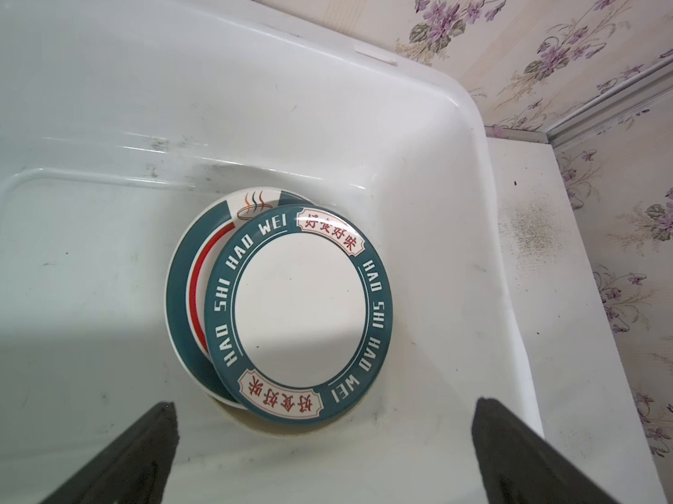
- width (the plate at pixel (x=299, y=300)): 7 in
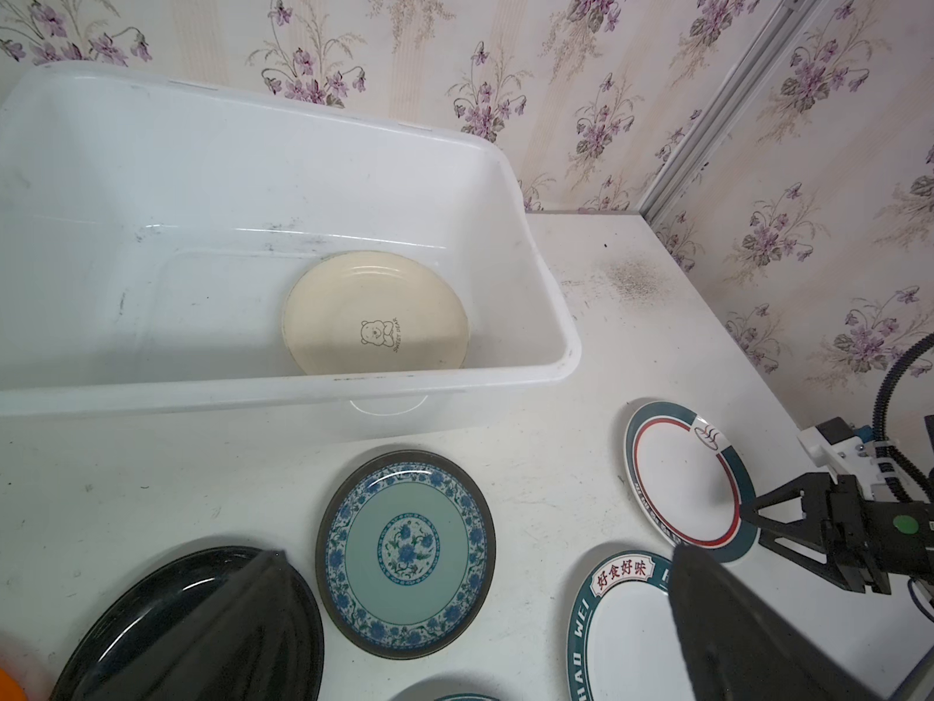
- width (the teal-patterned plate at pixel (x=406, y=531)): 6 in
